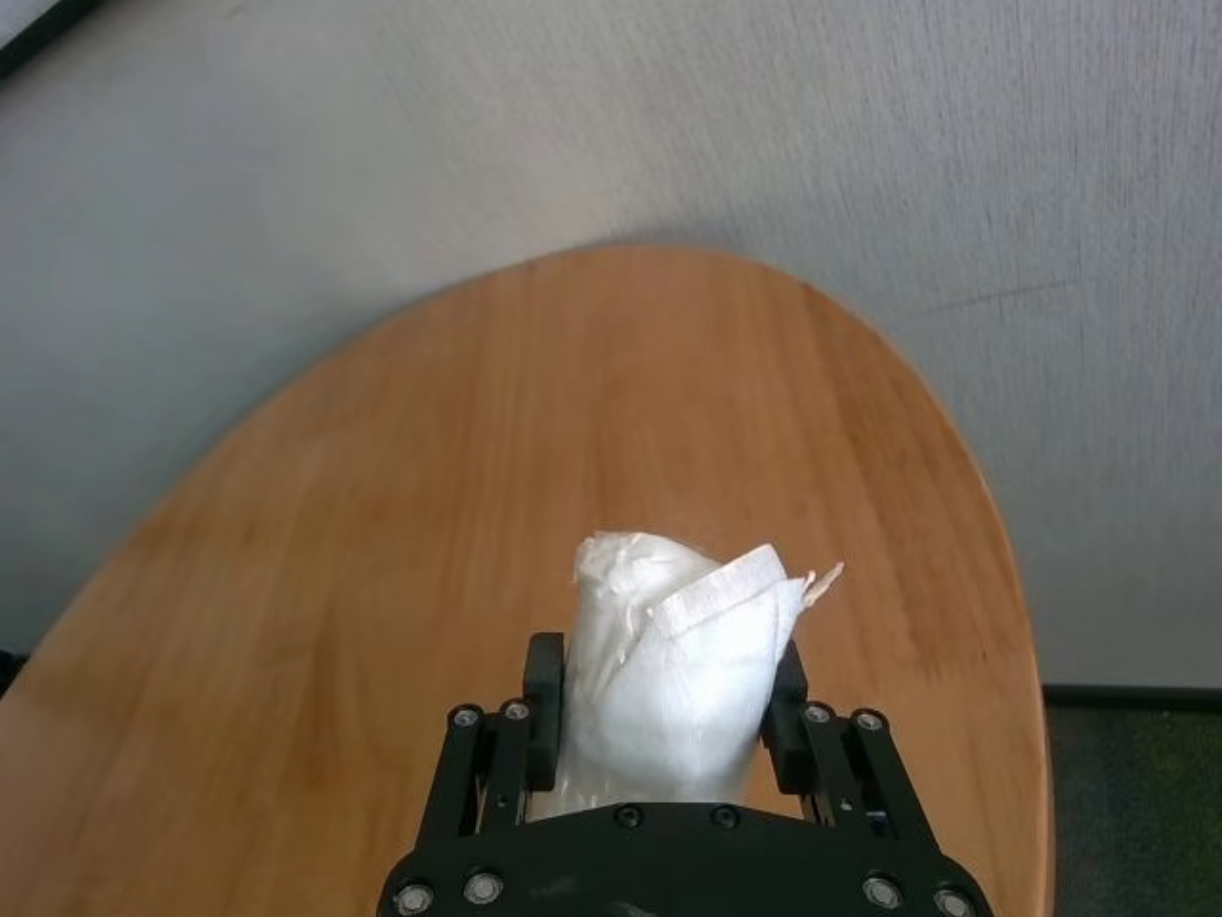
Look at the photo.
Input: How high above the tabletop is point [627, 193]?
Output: around 0.9 inches
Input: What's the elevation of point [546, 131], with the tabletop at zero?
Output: around 3.0 inches
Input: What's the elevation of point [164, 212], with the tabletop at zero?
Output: around 5.0 inches
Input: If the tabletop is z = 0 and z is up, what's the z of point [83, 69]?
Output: around 8.7 inches
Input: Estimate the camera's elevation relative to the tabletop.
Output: around 9.2 inches
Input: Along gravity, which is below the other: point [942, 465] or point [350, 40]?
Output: point [942, 465]
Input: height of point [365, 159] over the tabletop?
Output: around 4.0 inches
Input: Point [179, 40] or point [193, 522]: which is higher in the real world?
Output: point [179, 40]
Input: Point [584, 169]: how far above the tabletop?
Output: around 1.8 inches
